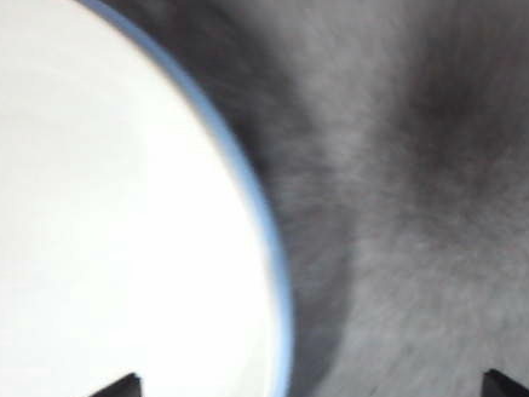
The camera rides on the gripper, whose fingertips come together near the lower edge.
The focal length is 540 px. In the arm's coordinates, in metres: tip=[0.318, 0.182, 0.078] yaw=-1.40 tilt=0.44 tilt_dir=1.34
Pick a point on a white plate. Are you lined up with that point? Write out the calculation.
White plate: at (99, 245)
Where the gripper would land: (380, 325)
Offset right in the image ≈ -0.095 m
Offset up in the image ≈ 0.019 m
Image right, in the arm's axes = (cos(yaw), sin(yaw)) = (cos(-1.40), sin(-1.40)) = (0.170, -0.985)
Image up, in the arm's axes = (-sin(yaw), cos(yaw)) = (0.985, 0.170)
Move = offset right * image right + offset up * image up = -0.095 * (0.170, -0.985) + 0.019 * (0.985, 0.170) = (0.003, 0.097) m
Target = tip + move = (0.318, 0.182) + (0.003, 0.097) = (0.321, 0.279) m
Distance to move = sqrt(0.003^2 + 0.097^2) = 0.097 m
Lined up (within 0.02 m)? 0.097 >= 0.02, so no
